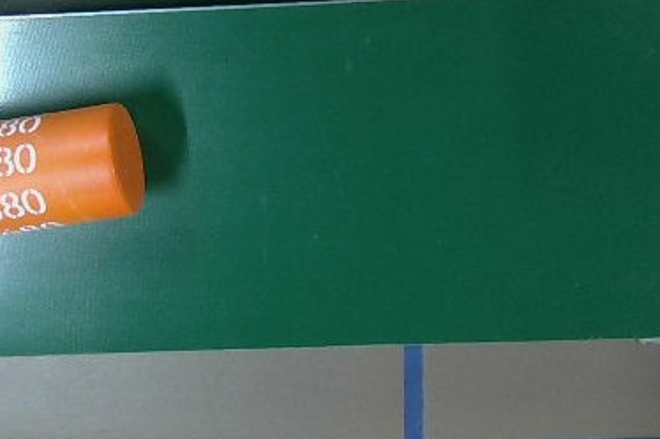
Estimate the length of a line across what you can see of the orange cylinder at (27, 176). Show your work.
Real size: about 4.4 cm
Edge pixels: (19, 119), (35, 227)
Size in the image = sqrt((35 - 19)^2 + (227 - 119)^2) = 109 px
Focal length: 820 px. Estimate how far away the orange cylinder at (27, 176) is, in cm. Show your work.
Depth = focal length * real size / size in the image = 820 * 4.4 / 109 = 33.1 cm
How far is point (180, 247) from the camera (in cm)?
35.8
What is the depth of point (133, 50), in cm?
34.4
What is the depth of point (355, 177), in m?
0.349
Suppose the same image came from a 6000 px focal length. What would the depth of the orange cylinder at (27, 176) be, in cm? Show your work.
Depth = focal length * real size / size in the image = 6000 * 4.4 / 109 = 242.2 cm
